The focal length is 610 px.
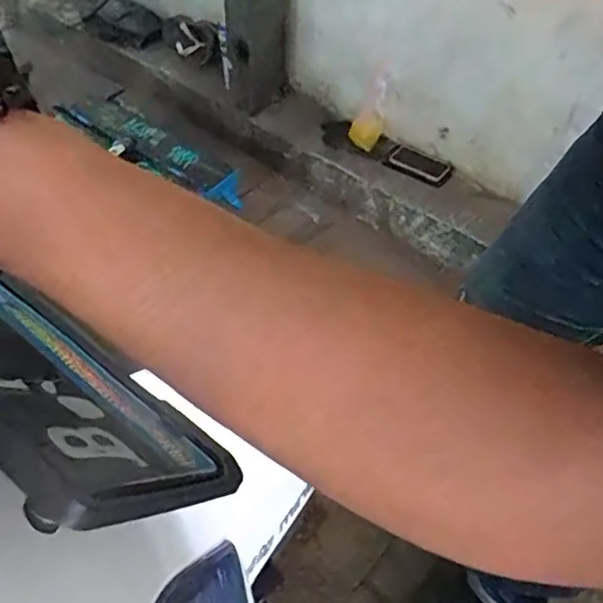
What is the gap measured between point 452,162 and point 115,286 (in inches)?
60.02

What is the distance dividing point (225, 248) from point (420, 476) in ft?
0.27

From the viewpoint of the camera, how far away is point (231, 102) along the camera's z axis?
5.976 ft

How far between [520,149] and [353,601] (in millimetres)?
1036

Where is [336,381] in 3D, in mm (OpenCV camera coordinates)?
(10, 23, 171)

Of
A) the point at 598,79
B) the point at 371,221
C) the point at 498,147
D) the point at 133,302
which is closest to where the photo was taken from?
the point at 133,302

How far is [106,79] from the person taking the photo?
2.02 metres

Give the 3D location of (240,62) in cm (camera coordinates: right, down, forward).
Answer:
(-16.5, -64.6, 164.6)

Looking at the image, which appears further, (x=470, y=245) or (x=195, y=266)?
(x=470, y=245)

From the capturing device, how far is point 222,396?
0.561 ft

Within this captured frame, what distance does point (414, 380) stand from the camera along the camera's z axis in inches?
6.74

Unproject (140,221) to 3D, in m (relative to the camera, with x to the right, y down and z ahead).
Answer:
(-0.043, -0.021, 0.162)

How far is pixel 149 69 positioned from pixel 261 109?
0.46 meters

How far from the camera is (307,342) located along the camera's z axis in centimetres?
17.0

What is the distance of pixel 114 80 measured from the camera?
201.7 cm

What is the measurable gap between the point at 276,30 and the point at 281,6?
0.07 meters

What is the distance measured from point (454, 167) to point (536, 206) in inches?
36.46

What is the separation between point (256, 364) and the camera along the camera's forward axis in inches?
6.67

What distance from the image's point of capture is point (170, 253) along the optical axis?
0.16m

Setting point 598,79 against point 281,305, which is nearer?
point 281,305

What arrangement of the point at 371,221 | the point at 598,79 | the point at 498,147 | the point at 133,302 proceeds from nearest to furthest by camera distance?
the point at 133,302 → the point at 598,79 → the point at 498,147 → the point at 371,221

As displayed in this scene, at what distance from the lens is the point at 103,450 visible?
23.4 centimetres

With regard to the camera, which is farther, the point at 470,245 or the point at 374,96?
the point at 374,96
